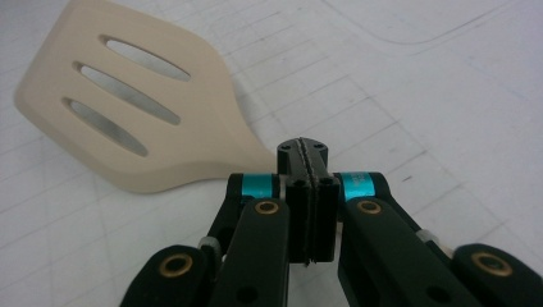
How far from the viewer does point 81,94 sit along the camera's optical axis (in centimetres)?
12.4

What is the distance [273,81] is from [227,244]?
0.356 feet

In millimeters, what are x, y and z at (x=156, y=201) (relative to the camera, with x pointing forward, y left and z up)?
(127, 52, -22)

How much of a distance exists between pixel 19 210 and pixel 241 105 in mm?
118

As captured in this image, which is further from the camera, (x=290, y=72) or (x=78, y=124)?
(x=290, y=72)

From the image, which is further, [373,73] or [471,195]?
[373,73]

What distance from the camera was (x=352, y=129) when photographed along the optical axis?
0.445 feet

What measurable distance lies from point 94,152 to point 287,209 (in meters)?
0.106

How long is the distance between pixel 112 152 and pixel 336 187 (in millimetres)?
106

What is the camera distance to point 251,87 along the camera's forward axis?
158 millimetres

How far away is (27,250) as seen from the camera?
4.76 inches

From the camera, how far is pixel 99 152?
0.419ft

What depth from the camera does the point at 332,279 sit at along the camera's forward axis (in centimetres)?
10.2

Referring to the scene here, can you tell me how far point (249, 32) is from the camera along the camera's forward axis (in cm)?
18.6

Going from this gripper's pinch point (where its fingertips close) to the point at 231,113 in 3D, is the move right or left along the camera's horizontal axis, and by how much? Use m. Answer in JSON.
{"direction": "left", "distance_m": 0.027}

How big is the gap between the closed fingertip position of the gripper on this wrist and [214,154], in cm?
3.7

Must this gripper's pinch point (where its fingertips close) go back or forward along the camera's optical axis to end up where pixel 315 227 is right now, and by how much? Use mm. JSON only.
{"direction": "back", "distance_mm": 37}

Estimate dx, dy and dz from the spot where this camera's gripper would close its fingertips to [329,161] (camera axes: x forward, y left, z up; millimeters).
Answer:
(15, -18, 3)

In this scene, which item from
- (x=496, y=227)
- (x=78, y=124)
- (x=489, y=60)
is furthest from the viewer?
(x=489, y=60)

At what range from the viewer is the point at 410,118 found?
135mm

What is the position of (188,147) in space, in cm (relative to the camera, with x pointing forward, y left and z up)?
(12.6, 3.7, 0.2)

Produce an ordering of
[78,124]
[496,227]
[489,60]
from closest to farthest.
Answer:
[496,227] < [78,124] < [489,60]

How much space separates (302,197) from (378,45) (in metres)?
0.132

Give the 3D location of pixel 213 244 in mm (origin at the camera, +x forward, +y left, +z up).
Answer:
(66, 14, -22)

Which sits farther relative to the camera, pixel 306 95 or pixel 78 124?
pixel 306 95

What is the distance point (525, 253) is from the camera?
0.099 metres

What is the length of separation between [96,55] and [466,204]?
6.76 inches
